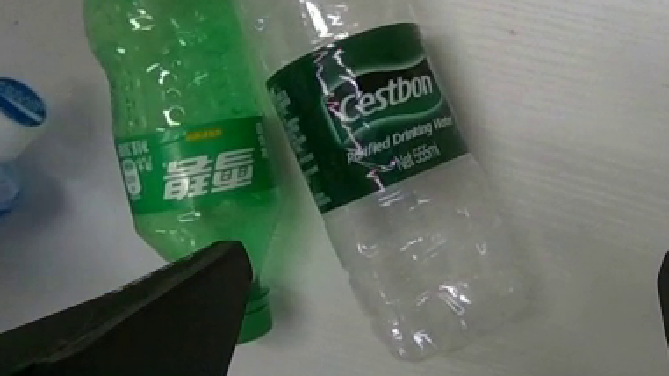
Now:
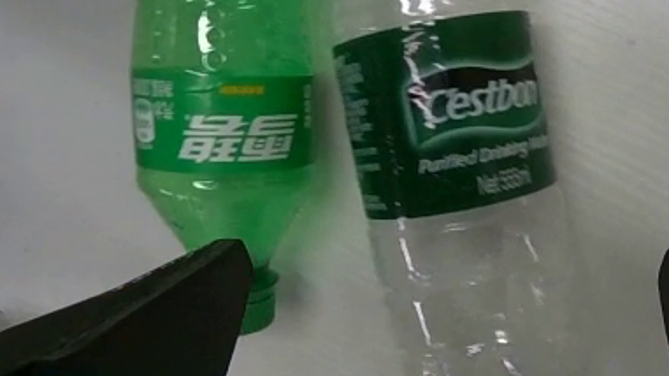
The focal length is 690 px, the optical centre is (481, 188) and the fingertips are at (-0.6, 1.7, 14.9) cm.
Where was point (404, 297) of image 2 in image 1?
[361, 270]
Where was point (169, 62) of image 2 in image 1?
[142, 125]
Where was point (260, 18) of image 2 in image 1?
[209, 76]
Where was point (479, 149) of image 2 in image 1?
[391, 135]
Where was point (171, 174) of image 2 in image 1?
[160, 214]
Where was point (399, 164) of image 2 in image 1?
[331, 161]
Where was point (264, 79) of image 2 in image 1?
[220, 123]
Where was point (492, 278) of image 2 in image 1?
[426, 238]
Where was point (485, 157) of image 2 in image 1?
[397, 140]
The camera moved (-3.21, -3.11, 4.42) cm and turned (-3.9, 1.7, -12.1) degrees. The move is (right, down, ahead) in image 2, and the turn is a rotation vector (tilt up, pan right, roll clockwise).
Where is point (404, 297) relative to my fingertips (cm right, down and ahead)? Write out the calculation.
In image 1: (361, 270)
Lens distortion: small
Without the rotation = (361, 270) rotated by (3.9, -1.7, 12.1) degrees = (331, 194)
Shift in y = 194 - 297 = -103 px
Pixels from centre = 194 - 188 = 6 px
Depth = (focal length * move down - pixels from centre * move ahead) / shift = (690 * (-3.11) - 6 * 4.42) / (-103) = (-2145.9 - 26.52) / (-103) = -2172.42 / (-103) = 21.1 cm
Right of the camera = (x - centre x) * depth / focal length = (404 - 481) * 21.1 / 690 = -2.4 cm
Down from the camera = (y - centre y) * depth / focal length = (297 - 188) * 21.1 / 690 = 3.3 cm
Offset = (right, down, depth) - fingertips = (-2.4, 3.3, 21.1) - (-0.6, 1.7, 14.9) = (-1.8, 1.6, 6.2) cm
Between the fingers? no
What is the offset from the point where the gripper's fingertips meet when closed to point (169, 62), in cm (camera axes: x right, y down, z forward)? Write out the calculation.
In image 1: (142, 125)
Lens distortion: small
Without the rotation = (142, 125) rotated by (3.9, -1.7, 12.1) degrees = (138, 2)
Shift in y = 2 - 62 = -60 px
Pixels from centre = 2 - 188 = -186 px
Depth = (focal length * move down - pixels from centre * move ahead) / shift = (690 * (-3.11) - (-186) * 4.42) / (-60) = (-2145.9 - (-822.12)) / (-60) = -1323.78 / (-60) = 22.1 cm
Right of the camera = (x - centre x) * depth / focal length = (169 - 481) * 22.1 / 690 = -10.0 cm
Down from the camera = (y - centre y) * depth / focal length = (62 - 188) * 22.1 / 690 = -4.0 cm
Offset = (right, down, depth) - fingertips = (-10.0, -4.0, 22.1) - (-0.6, 1.7, 14.9) = (-9.4, -5.7, 7.2) cm
Between the fingers? no
